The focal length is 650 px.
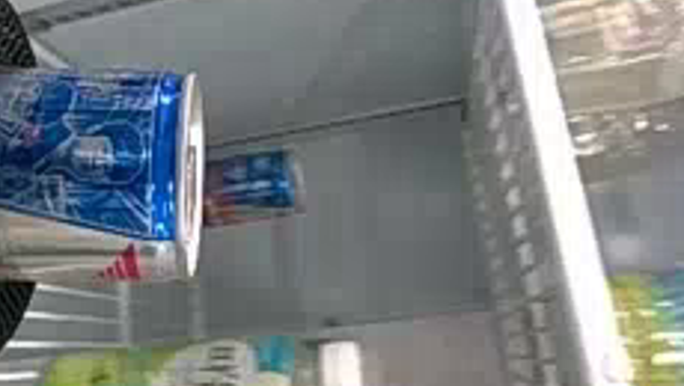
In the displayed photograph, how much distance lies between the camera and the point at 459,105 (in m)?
0.63

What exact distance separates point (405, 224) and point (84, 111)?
515mm

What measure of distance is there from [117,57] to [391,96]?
0.25m

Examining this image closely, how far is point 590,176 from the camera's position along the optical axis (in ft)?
1.50

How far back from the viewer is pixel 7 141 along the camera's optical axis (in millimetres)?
130

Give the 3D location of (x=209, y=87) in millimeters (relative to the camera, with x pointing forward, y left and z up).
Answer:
(515, 109, 86)

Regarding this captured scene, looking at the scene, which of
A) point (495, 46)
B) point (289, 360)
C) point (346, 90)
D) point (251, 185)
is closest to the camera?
point (289, 360)

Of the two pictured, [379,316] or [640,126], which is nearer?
[640,126]

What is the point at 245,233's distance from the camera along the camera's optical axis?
0.66m

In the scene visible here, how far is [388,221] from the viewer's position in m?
0.64

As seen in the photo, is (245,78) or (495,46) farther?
(245,78)

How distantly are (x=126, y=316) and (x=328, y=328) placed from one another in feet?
0.71

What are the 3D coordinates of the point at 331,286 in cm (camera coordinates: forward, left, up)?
(63.6, 1.3, -9.0)

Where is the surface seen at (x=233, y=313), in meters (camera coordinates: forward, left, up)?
(0.643, 0.110, -0.120)

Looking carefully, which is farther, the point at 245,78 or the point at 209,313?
the point at 209,313

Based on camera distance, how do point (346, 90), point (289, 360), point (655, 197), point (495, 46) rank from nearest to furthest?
1. point (289, 360)
2. point (495, 46)
3. point (346, 90)
4. point (655, 197)

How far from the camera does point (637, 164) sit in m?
0.46

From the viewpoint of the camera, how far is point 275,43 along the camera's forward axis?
0.46 meters

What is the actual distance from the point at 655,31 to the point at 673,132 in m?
0.16

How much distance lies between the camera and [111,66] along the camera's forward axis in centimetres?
45.0

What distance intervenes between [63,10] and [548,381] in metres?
0.37

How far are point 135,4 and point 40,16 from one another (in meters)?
0.06

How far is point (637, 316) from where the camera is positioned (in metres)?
0.30
